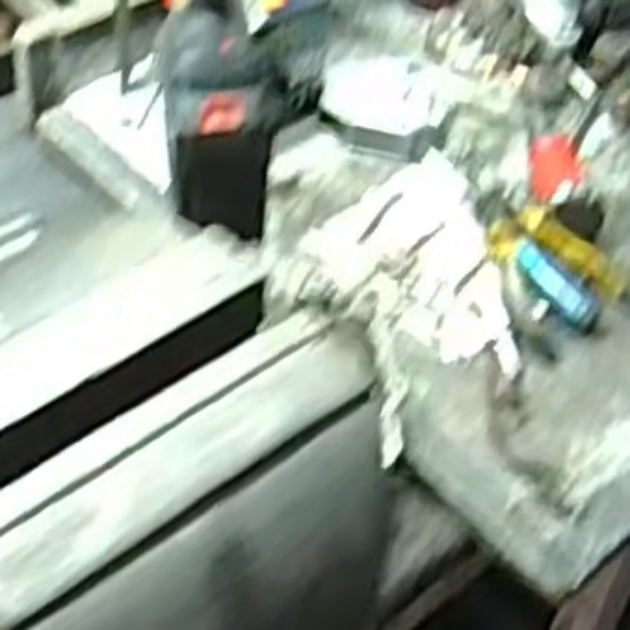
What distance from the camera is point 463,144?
1040 mm

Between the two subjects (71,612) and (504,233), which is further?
(504,233)

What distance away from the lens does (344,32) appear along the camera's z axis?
44.12 inches

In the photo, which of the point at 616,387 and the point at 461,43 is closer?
the point at 616,387

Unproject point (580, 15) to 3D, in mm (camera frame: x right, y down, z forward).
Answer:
(241, -275, 1064)

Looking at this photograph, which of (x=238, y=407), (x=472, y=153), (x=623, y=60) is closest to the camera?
(x=238, y=407)

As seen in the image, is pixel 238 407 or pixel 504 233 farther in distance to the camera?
pixel 504 233

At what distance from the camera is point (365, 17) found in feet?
3.76

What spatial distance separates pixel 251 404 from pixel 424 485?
1.096ft

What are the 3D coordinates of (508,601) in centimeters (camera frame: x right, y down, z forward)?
(21.6, 32.5, 142.0)

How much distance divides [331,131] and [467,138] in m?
0.13

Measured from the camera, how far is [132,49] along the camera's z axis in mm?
1014

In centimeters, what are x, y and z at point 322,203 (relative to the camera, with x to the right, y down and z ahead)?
(0.5, -9.4, 96.0)

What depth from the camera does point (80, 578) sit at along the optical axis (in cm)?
44.0

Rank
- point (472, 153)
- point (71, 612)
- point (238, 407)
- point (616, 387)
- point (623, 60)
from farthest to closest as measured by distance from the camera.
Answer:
point (623, 60)
point (472, 153)
point (616, 387)
point (238, 407)
point (71, 612)

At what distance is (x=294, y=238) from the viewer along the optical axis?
92.5 cm

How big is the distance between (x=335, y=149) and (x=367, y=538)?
0.56m

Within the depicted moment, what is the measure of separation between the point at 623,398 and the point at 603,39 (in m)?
0.41

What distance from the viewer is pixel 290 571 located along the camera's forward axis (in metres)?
0.48

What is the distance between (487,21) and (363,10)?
0.415ft

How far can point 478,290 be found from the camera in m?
0.89

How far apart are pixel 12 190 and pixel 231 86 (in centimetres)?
26.7

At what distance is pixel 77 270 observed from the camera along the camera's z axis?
0.57m
